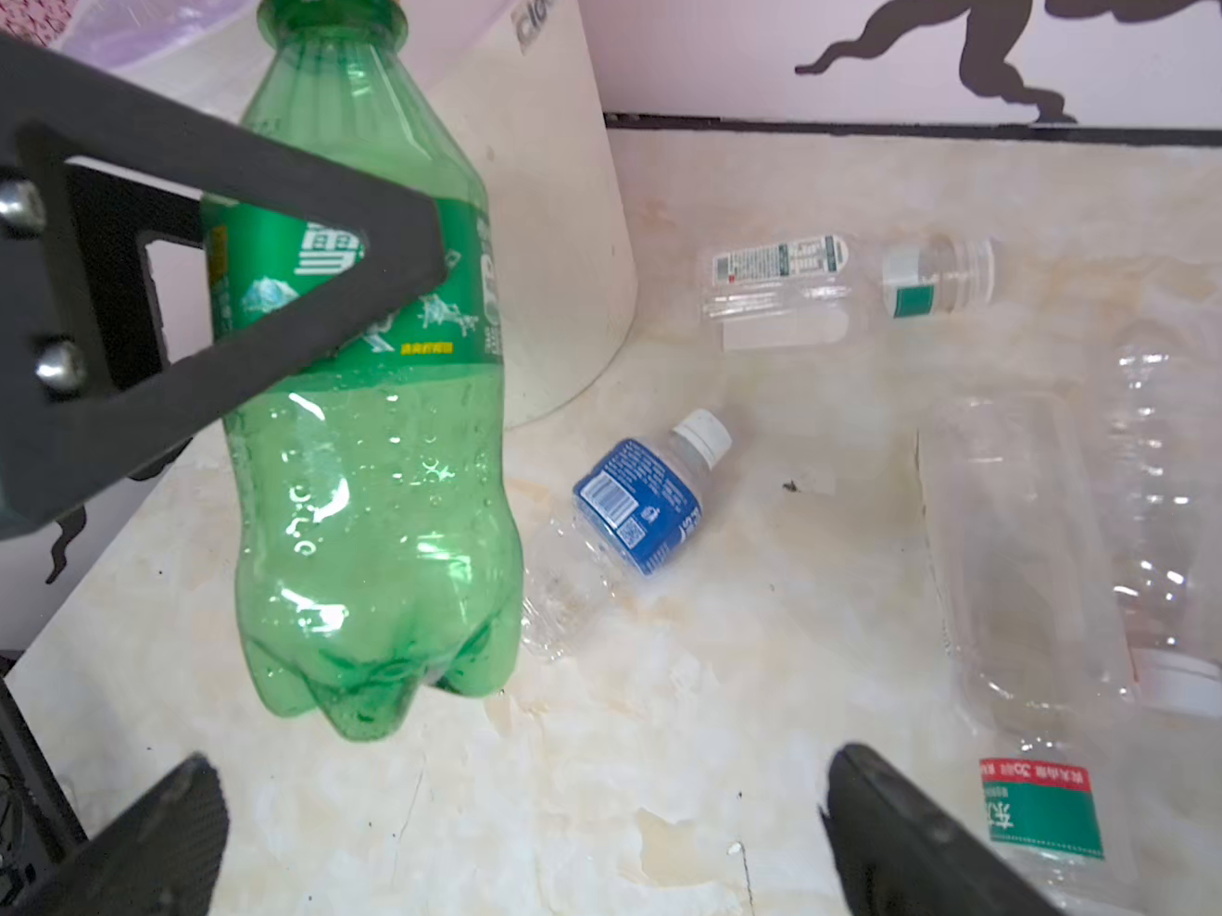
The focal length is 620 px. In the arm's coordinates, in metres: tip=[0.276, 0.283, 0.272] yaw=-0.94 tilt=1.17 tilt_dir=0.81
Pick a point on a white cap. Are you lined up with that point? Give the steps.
White cap: pixel (1181, 681)
Going straight down, the gripper lands at: (734, 891)
Gap right in the image ≈ 0.199 m
Gap up in the image ≈ 0.062 m
Image right, in the arm's axes = (cos(yaw), sin(yaw)) = (cos(-0.94), sin(-0.94)) = (0.590, -0.808)
Image up, in the arm's axes = (-sin(yaw), cos(yaw)) = (0.808, 0.590)
Move = gap right * image right + gap up * image up = 0.199 * (0.590, -0.808) + 0.062 * (0.808, 0.590) = (0.168, -0.124) m
Target = tip + move = (0.276, 0.283) + (0.168, -0.124) = (0.444, 0.159) m
Distance to move = sqrt(0.168^2 + (-0.124)^2) = 0.209 m
Lined up (within 0.02 m)? 0.209 >= 0.02, so no
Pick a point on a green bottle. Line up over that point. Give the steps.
Green bottle: pixel (378, 584)
Going straight down, the gripper lands at: (734, 891)
Gap right in the image ≈ -0.031 m
Gap up in the image ≈ 0.036 m
Image right, in the arm's axes = (cos(yaw), sin(yaw)) = (cos(-0.94), sin(-0.94)) = (0.590, -0.808)
Image up, in the arm's axes = (-sin(yaw), cos(yaw)) = (0.808, 0.590)
Move = gap right * image right + gap up * image up = -0.031 * (0.590, -0.808) + 0.036 * (0.808, 0.590) = (0.011, 0.046) m
Target = tip + move = (0.276, 0.283) + (0.011, 0.046) = (0.287, 0.329) m
Distance to move = sqrt(0.011^2 + 0.046^2) = 0.047 m
Lined up already (within 0.02 m)? 0.047 >= 0.02, so no
